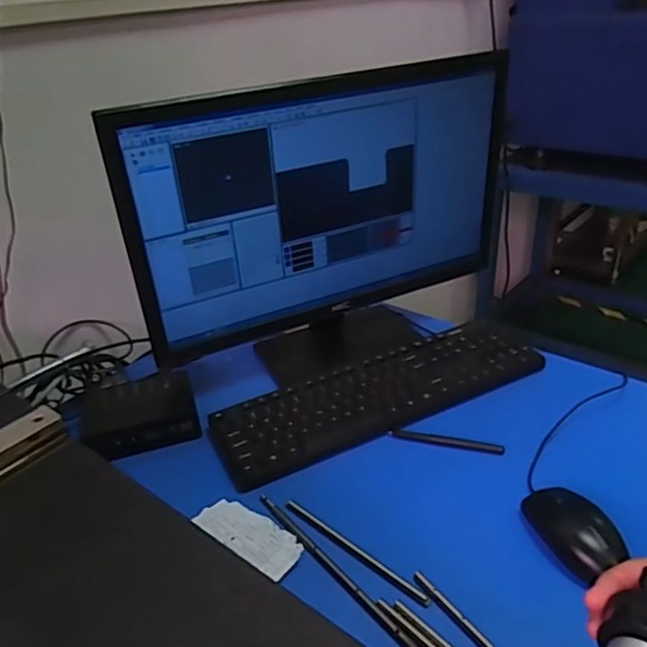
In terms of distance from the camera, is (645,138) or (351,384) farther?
(645,138)

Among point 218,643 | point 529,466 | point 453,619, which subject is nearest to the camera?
point 218,643

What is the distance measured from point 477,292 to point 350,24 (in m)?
0.83

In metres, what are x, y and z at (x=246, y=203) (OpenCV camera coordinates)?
(-0.088, -0.138, 0.672)

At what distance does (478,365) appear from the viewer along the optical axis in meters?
0.75

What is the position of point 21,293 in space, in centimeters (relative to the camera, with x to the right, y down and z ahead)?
(-42.2, -4.2, 82.0)

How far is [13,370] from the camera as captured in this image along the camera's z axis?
32.03 inches

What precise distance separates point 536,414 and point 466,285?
104.8 centimetres

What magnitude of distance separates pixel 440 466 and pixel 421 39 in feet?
3.31

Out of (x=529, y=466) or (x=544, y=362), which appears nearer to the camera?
(x=529, y=466)

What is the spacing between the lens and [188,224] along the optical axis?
653 mm

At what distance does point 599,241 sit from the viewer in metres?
2.00

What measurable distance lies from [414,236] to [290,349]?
240 millimetres

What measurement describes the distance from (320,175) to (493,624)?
0.49 metres

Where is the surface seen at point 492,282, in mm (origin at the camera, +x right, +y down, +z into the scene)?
(485, -119, 1683)

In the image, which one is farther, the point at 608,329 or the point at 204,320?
the point at 608,329

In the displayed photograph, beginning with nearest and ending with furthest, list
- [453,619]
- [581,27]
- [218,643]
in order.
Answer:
[218,643] < [453,619] < [581,27]

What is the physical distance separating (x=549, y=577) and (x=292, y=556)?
0.23 meters

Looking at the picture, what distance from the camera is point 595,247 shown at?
6.608 ft

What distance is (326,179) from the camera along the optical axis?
2.285 ft

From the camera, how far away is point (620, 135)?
4.302 ft

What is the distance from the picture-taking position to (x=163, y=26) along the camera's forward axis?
0.86 metres

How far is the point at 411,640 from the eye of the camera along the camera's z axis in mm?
475
